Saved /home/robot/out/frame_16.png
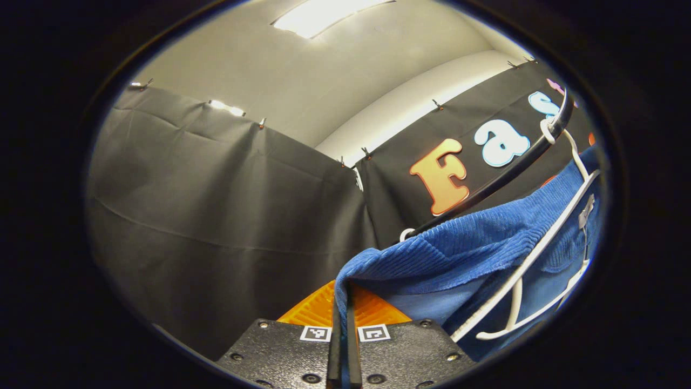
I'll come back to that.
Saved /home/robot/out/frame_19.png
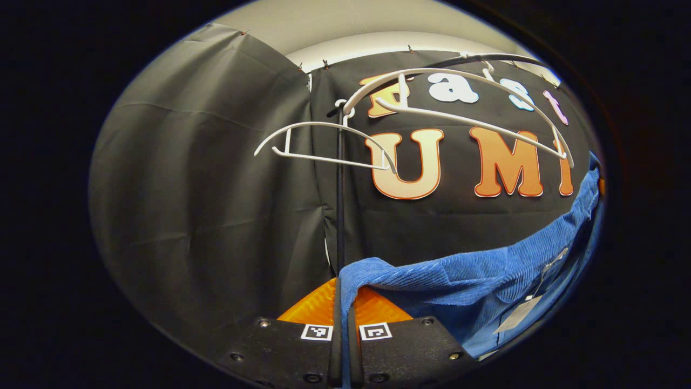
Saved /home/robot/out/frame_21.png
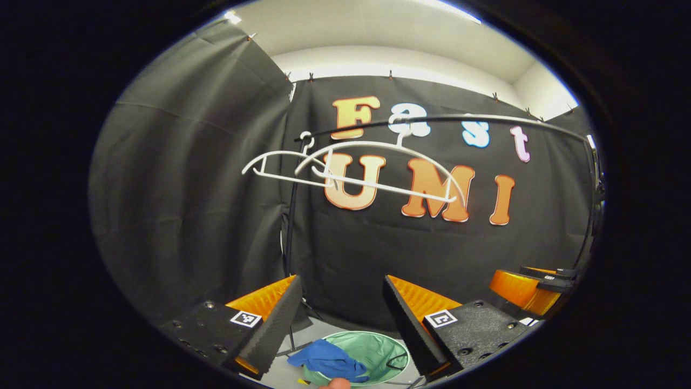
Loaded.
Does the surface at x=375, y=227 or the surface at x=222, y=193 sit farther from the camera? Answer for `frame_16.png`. the surface at x=375, y=227
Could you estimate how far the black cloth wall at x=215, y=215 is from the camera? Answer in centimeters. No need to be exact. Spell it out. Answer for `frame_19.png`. forty-one centimetres
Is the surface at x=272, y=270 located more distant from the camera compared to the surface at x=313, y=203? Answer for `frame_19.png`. no
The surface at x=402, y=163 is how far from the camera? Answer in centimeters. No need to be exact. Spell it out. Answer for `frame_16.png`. eighty-nine centimetres
